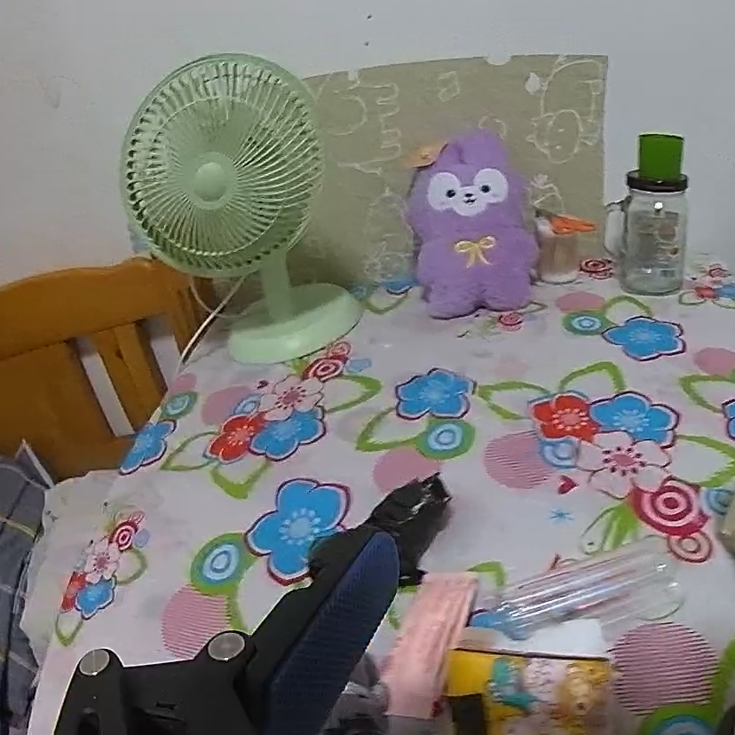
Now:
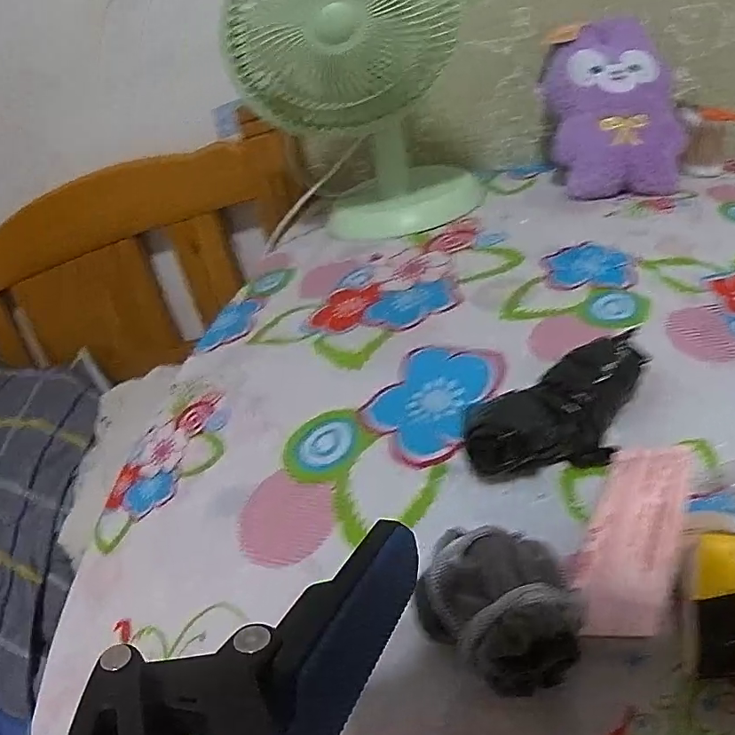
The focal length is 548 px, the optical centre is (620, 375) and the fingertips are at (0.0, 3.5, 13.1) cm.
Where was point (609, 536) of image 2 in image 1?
[407, 644]
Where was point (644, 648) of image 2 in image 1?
[429, 727]
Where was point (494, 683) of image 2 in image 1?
out of view
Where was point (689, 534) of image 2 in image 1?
[457, 647]
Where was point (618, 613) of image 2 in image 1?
[410, 701]
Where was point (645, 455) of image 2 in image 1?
[441, 579]
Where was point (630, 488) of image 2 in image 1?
[426, 607]
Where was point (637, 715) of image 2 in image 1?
out of view
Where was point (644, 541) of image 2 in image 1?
[429, 649]
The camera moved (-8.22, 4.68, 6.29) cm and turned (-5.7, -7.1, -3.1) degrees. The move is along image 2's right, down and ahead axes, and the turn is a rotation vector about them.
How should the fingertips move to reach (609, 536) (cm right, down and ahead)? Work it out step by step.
Same point in image 1: (407, 644)
Lens distortion: too large to triangulate
Depth by eye ≈ 20.9 cm
Right of the camera ≈ -0.4 cm
Down from the camera ≈ 6.4 cm
Offset = (right, down, depth) - fingertips = (-0.4, 6.4, 20.9) - (0.0, 3.5, 13.1) = (-0.4, 2.9, 7.8) cm
Would closing now pinch that exact spot? no
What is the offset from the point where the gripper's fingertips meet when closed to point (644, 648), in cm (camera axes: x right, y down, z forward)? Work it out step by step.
Same point in image 1: (429, 727)
Lens distortion: too large to triangulate
Depth by eye ≈ 18.5 cm
Right of the camera ≈ 0.9 cm
Down from the camera ≈ 10.1 cm
Offset = (right, down, depth) - fingertips = (0.9, 10.1, 18.5) - (0.0, 3.5, 13.1) = (0.9, 6.6, 5.4) cm
Would closing now pinch that exact spot? no
